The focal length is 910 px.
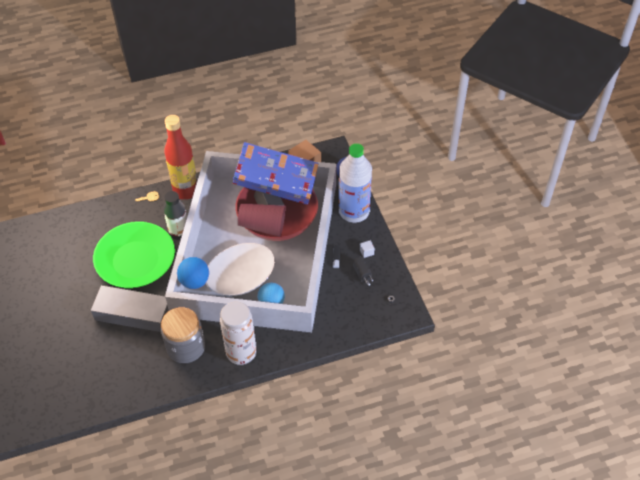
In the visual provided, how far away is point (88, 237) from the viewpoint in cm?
202.7

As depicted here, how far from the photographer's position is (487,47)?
118.25 inches

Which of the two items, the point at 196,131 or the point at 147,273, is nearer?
the point at 147,273

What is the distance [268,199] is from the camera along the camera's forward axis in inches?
78.88

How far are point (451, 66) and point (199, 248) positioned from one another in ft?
6.34

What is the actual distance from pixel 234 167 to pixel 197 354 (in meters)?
0.48

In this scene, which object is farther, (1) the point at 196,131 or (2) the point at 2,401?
(1) the point at 196,131

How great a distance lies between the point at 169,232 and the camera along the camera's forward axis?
6.611ft

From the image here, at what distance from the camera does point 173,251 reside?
1.97 meters

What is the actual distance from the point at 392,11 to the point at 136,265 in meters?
2.22

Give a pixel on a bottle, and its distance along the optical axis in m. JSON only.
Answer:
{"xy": [175, 215], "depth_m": 1.951}

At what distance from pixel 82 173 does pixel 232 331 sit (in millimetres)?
1766

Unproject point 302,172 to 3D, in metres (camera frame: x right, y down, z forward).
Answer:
(-0.039, -0.149, 2.006)

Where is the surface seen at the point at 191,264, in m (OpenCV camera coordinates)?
(-0.261, 0.050, 1.842)

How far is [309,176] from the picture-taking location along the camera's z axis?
6.578ft

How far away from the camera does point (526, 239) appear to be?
122.21 inches

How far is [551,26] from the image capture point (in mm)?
3063

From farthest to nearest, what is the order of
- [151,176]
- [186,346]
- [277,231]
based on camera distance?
1. [151,176]
2. [277,231]
3. [186,346]
